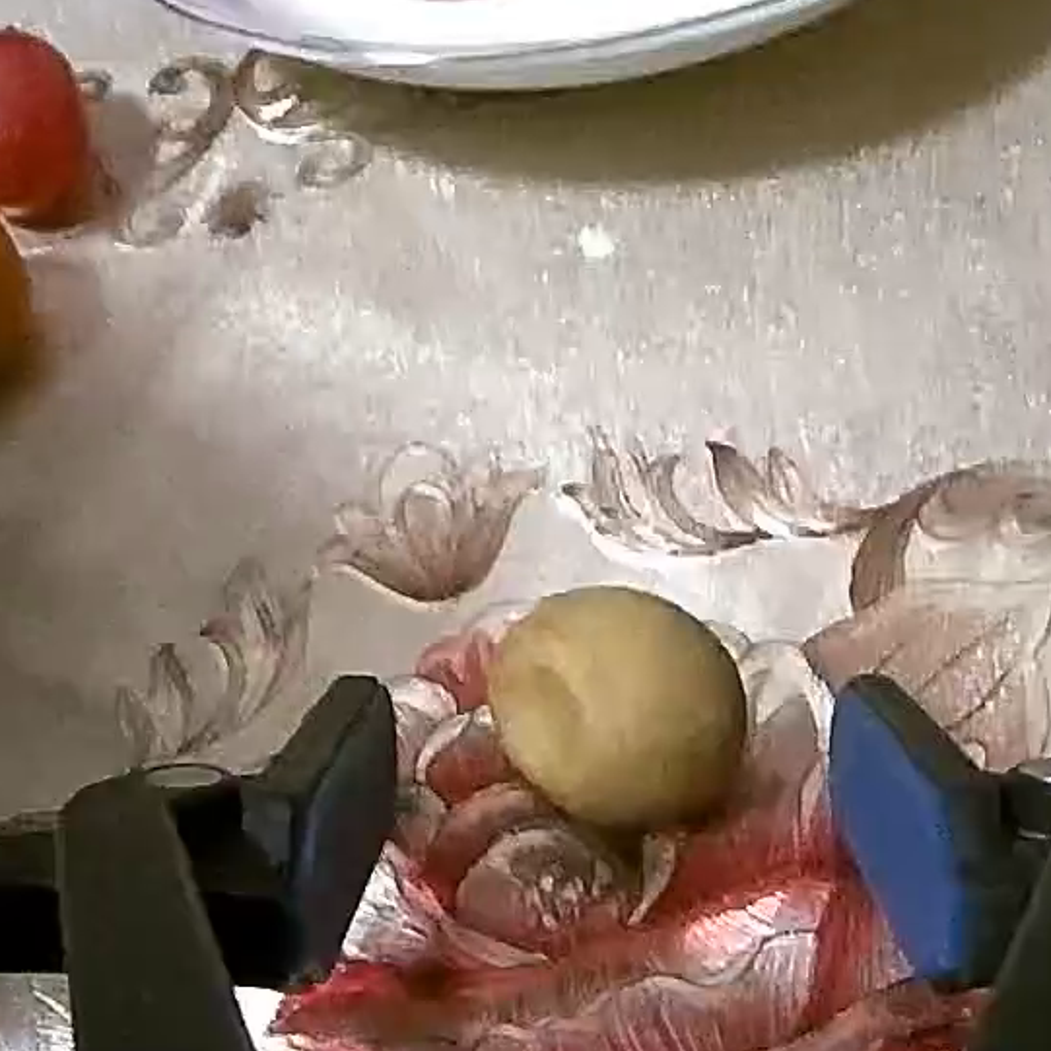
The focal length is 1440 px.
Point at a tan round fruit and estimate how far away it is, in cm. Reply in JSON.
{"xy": [624, 708], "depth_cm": 13.5}
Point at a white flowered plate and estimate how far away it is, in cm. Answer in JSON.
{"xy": [809, 8], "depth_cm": 20.2}
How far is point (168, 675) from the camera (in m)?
0.183
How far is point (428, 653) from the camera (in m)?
0.182
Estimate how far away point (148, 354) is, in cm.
21.8
